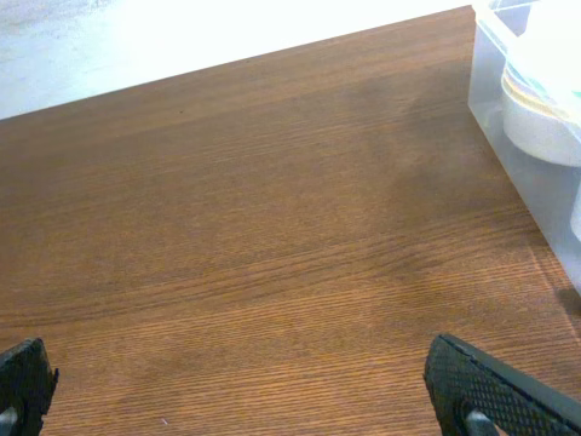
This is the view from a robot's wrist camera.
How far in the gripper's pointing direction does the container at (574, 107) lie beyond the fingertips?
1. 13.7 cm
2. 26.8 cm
1

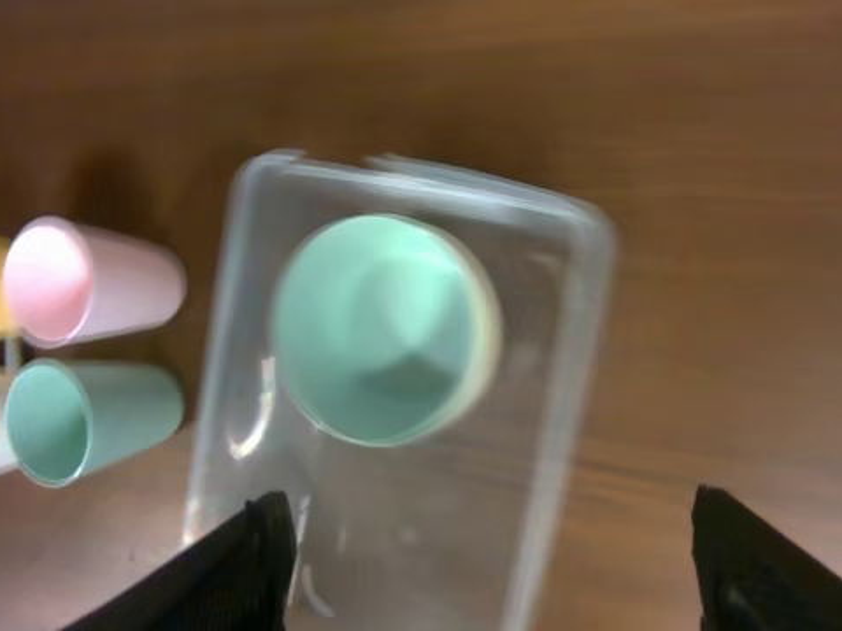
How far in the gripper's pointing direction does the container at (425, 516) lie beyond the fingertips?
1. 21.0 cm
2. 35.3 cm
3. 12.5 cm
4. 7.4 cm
1

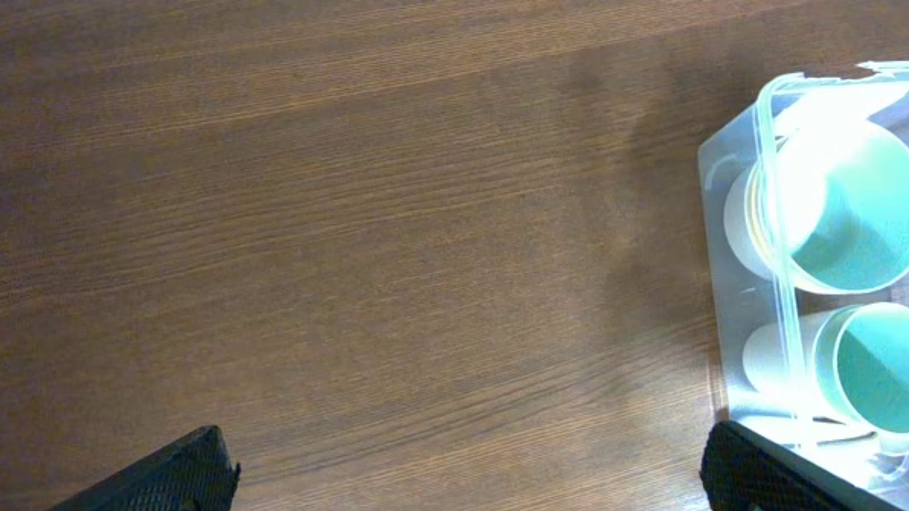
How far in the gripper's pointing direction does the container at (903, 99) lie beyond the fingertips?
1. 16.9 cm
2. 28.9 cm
2

